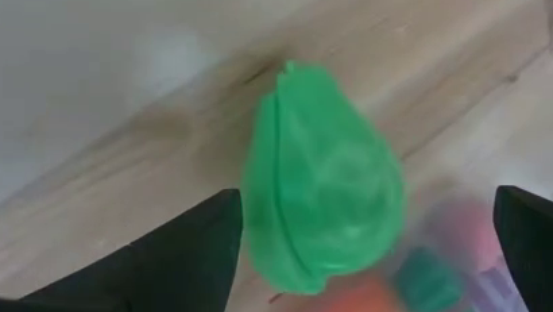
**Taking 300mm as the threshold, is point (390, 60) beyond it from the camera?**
No

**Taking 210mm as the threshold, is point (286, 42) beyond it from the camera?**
No

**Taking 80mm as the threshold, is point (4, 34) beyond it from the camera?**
Yes

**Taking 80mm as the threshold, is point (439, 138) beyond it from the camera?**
Yes

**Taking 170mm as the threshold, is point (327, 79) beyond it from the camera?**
No

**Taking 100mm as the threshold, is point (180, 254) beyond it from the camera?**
No

